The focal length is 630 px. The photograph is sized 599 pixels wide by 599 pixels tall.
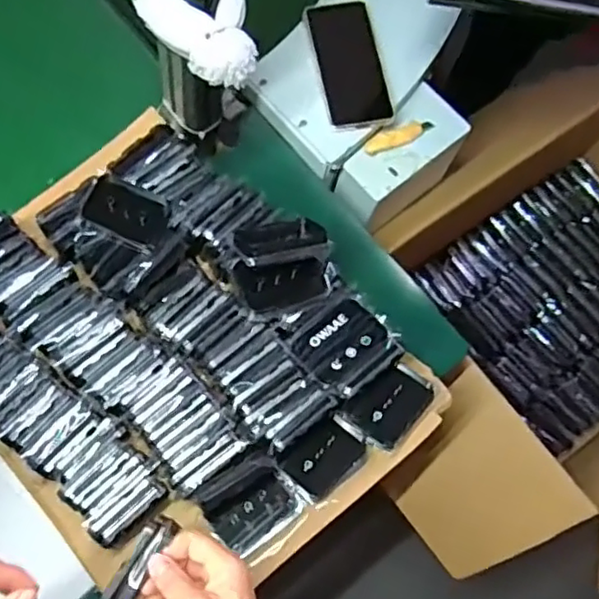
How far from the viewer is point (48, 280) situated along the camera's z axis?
636mm

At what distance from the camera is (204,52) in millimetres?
578

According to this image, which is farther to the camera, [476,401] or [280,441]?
[476,401]

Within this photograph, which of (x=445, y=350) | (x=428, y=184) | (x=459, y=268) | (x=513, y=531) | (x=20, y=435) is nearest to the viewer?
(x=20, y=435)

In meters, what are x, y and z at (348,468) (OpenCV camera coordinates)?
(0.049, 0.173, 0.639)

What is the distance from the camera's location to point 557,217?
1151 mm

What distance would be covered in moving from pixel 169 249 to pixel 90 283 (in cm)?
8.9

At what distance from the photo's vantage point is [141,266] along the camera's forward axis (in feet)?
2.142

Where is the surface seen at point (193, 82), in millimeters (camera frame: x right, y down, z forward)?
(-113, -222, 686)

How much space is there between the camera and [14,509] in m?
0.628

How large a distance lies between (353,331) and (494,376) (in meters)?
0.486

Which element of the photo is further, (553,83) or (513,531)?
(553,83)

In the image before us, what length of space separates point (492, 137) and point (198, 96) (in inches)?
18.71

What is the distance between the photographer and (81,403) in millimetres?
602

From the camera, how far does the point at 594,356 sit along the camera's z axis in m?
1.070

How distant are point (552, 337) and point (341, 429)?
56.6 centimetres

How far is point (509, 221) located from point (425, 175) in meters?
0.305

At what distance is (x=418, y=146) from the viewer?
0.810 m

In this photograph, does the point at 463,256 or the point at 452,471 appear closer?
the point at 452,471

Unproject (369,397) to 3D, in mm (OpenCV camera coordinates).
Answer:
(71, 104, 666)

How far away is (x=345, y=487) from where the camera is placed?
63.6 centimetres

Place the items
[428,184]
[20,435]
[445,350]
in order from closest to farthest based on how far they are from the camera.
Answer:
1. [20,435]
2. [445,350]
3. [428,184]

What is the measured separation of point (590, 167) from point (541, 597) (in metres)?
0.952
